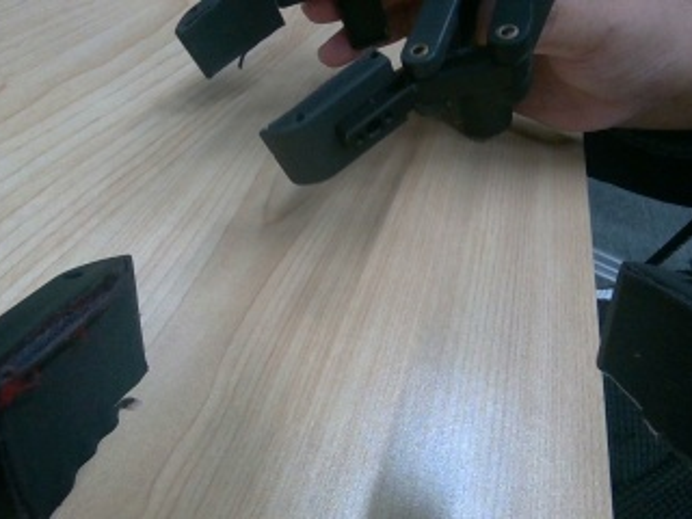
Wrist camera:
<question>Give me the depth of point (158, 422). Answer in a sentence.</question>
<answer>Along the camera's viewing axis, point (158, 422) is 11.9 centimetres out.</answer>
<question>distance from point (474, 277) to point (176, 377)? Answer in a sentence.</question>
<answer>Measured point to point, point (474, 277) and point (176, 377) are 11.3 centimetres apart.</answer>
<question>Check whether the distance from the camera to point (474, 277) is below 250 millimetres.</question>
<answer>Yes.</answer>
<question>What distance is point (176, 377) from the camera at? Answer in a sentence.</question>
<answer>Point (176, 377) is at a depth of 12.8 centimetres.</answer>
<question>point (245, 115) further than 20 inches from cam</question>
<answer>No.</answer>
